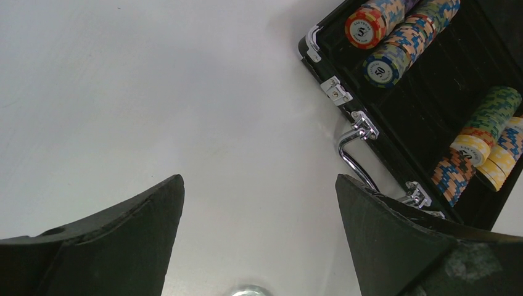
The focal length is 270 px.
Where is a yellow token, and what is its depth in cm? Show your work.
Location: (467, 144)
Endpoints: (466, 155), (479, 138)
Size in the image = sqrt((479 - 466)^2 + (155 - 138)^2) = 21 px
Real size: about 2.2 cm
Depth = focal length * real size / size in the image = 270 * 2.2 / 21 = 28.3 cm
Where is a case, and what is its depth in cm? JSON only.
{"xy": [418, 112], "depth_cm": 30.8}
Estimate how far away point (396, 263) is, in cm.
8.3
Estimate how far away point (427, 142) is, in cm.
31.2
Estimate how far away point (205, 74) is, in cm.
23.9
